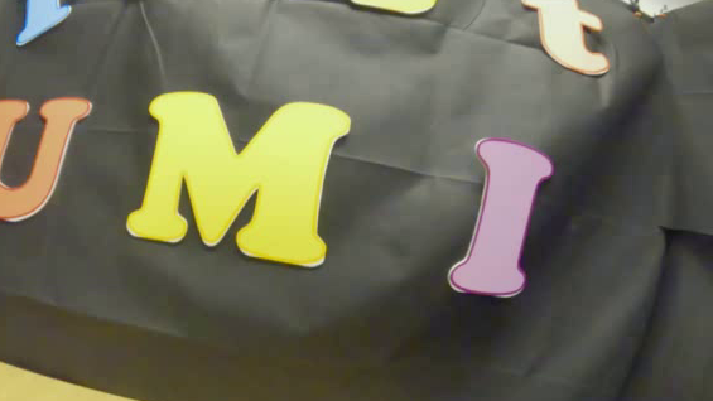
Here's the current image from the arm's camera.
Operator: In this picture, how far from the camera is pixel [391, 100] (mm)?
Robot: Roughly 771 mm
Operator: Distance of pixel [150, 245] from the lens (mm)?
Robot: Roughly 659 mm
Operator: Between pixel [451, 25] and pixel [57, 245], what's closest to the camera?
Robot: Pixel [57, 245]
